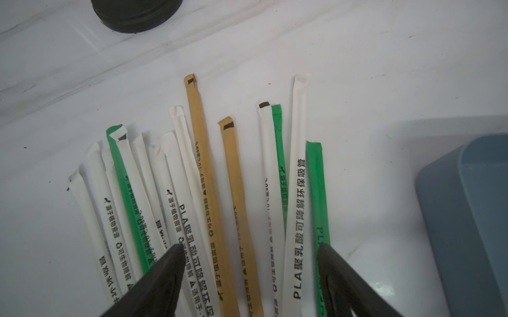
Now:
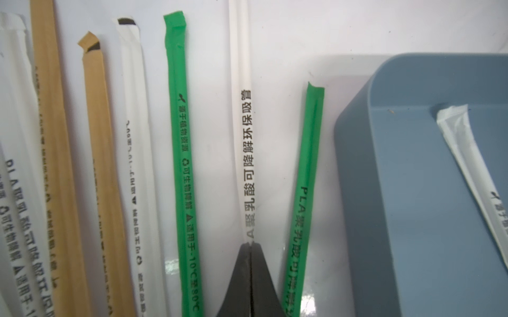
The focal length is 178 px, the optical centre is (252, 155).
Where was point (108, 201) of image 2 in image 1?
[245, 237]
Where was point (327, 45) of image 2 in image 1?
[400, 112]
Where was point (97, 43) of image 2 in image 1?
[231, 122]
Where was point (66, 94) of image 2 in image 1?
[212, 158]
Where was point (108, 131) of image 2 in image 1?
[241, 185]
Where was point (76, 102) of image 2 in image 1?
[218, 163]
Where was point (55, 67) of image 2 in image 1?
[206, 140]
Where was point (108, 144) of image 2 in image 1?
[242, 194]
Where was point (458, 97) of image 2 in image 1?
out of view
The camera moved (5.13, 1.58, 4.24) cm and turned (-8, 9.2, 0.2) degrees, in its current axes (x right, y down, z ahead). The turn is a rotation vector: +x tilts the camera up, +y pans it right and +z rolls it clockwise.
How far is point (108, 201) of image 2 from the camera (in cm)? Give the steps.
Same point in image 1: (245, 237)
Lens distortion: small
With the camera's turn undone = (245, 237) rotated by (8, -9.2, -0.2) degrees = (217, 210)
Disparity in x = 217 − 108 = 109 px
Pixels from centre = 217 − 252 = -35 px
Depth = (focal length × move right − pixels from centre × move ahead) / disparity = (178 × 5.13 − (-35) × 4.24) / 109 = (913.14 − (-148.4)) / 109 = 1061.54 / 109 = 9.7 cm
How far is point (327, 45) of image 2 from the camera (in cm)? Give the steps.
Same point in image 1: (400, 112)
Lens distortion: small, but non-square pixels can throw off triangulation
Depth by eye ≈ 12.9 cm
